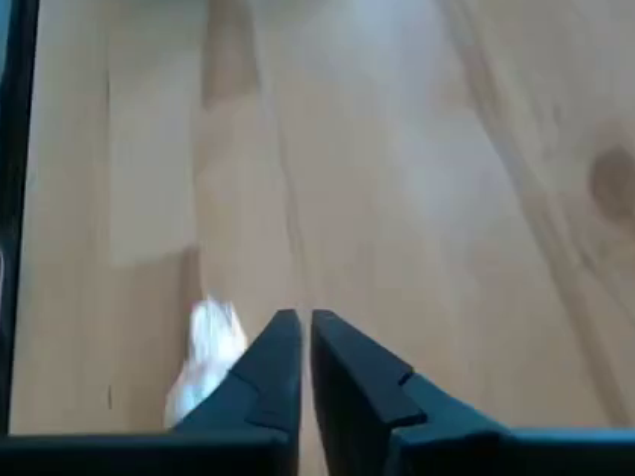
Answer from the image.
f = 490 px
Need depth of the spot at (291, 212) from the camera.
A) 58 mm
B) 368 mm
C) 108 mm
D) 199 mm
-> D)
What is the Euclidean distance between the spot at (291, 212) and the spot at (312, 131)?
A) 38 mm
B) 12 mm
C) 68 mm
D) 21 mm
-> A)
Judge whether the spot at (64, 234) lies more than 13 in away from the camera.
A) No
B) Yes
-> A)
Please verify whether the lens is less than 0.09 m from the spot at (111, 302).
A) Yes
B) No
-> B)
